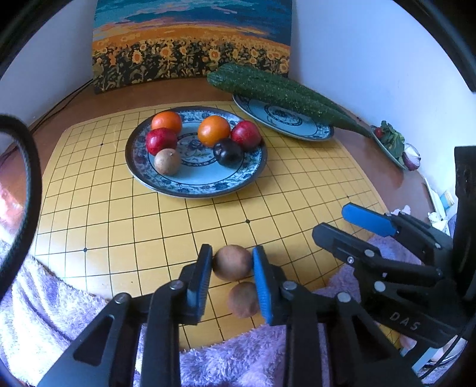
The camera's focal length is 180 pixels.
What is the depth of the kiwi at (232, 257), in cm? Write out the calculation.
Actual span ≈ 2.4 cm
Edge pixels: (232, 244), (232, 281)
Apparent span = 281 − 244 = 37 px
Depth = focal length × actual span ÷ apparent span = 180 × 2.4 ÷ 37 = 11.7 cm
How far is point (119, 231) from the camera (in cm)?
12.8
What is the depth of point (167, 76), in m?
0.315
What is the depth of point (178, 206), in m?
0.151
